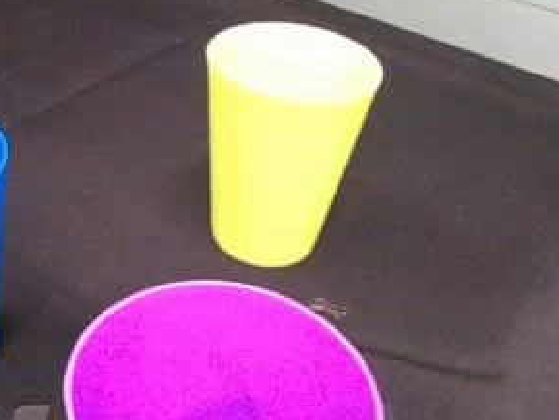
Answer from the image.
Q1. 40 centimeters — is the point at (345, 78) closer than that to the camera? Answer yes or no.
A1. Yes

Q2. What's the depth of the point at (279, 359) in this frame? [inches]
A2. The depth of the point at (279, 359) is 7.2 inches.

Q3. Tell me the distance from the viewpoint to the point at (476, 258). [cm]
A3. In this image, the depth of the point at (476, 258) is roughly 34.0 centimeters.

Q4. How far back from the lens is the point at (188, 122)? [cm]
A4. The point at (188, 122) sits 39.4 centimeters from the camera.

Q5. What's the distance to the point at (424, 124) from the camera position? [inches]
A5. Seen from the camera, the point at (424, 124) lies at a depth of 16.8 inches.

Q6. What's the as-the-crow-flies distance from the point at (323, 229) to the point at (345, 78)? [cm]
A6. From the point at (323, 229) to the point at (345, 78) it is 7.4 centimeters.

